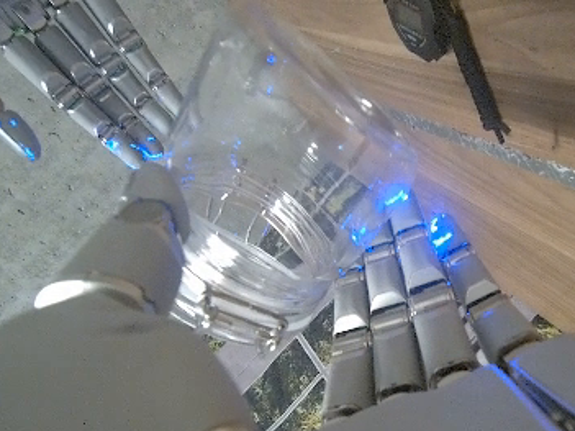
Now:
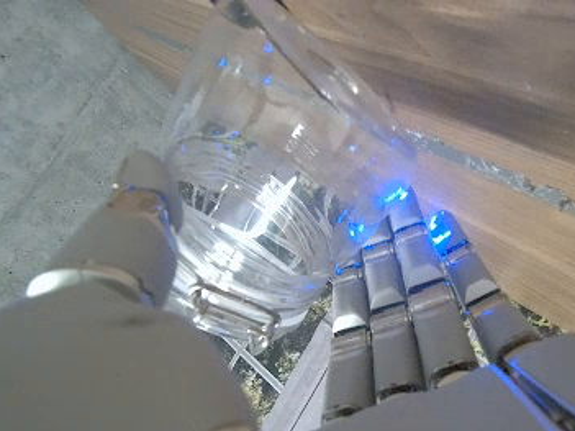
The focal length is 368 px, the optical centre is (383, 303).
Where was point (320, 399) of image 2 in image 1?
out of view
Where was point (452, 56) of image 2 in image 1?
out of view
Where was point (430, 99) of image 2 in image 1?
out of view
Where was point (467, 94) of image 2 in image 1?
out of view
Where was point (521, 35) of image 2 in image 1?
out of view
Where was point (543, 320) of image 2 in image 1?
out of view
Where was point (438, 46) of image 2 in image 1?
out of view
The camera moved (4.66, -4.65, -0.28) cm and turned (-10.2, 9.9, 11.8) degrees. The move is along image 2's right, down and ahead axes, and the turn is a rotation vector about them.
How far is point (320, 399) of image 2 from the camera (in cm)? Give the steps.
Match in image 1: out of view, so can't triangulate
Depth by eye ≈ 55.5 cm
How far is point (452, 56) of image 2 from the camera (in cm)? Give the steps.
Match in image 1: out of view, so can't triangulate
Depth by eye ≈ 18.9 cm
